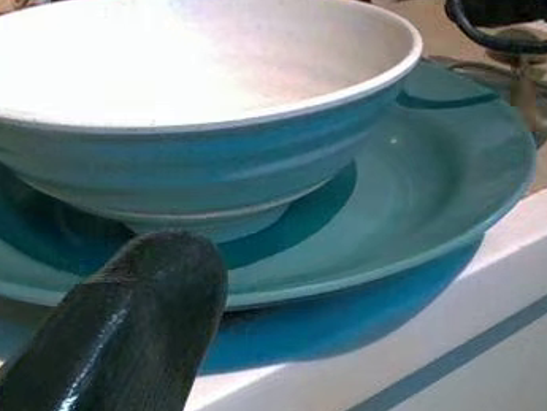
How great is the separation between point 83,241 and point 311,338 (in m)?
0.09

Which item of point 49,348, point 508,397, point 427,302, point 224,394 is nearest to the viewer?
point 49,348

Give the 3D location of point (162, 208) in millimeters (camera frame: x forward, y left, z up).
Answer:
(189, 31, -1)

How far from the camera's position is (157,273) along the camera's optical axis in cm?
8.2

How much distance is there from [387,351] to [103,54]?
0.17 meters

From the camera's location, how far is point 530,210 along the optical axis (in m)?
0.25

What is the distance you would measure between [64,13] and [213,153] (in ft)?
0.47

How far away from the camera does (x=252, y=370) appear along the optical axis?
0.18 metres

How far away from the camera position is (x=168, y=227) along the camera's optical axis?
0.702 feet

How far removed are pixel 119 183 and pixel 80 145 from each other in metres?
0.02

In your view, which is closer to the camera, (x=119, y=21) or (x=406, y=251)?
(x=406, y=251)

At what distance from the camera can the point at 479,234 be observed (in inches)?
7.40

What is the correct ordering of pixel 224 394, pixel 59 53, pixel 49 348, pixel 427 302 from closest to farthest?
pixel 49 348
pixel 224 394
pixel 427 302
pixel 59 53

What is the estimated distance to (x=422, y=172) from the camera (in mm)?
258

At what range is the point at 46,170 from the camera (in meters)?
0.18

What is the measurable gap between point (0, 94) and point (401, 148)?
0.15 m

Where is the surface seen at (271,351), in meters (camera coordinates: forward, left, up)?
(0.189, 0.000, -0.042)

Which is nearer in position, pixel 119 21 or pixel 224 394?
pixel 224 394

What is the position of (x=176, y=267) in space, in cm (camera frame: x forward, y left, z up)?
(8.7, 1.2, -0.8)

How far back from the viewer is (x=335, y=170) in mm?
202

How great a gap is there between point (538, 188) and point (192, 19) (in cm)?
16.9

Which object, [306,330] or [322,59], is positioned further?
[322,59]

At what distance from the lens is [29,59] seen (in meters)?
0.25
